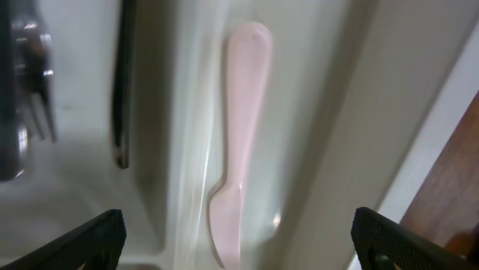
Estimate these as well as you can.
How far off is the pink utensil from the hand's fingertips? Use a full sentence.
The separation between the fingertips and the pink utensil measures 83mm.
